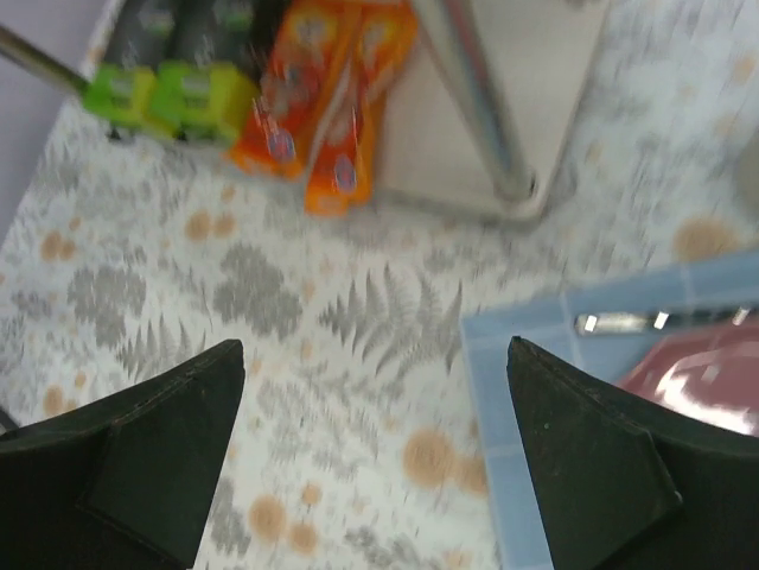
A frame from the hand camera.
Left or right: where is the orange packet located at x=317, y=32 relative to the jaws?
left

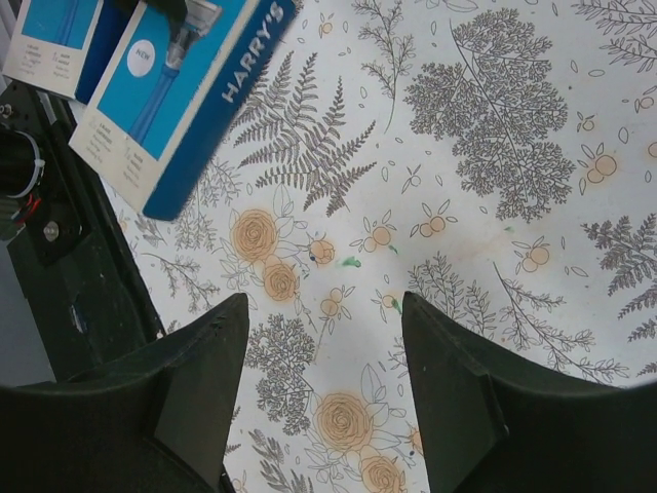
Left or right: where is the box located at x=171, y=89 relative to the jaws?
left

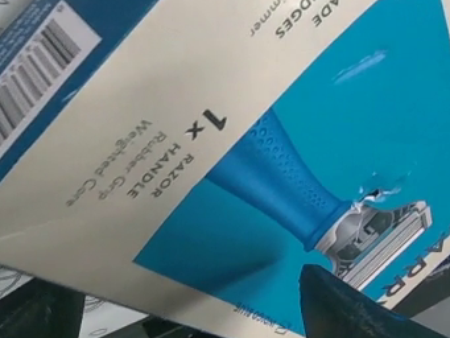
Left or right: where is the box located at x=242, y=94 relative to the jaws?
right

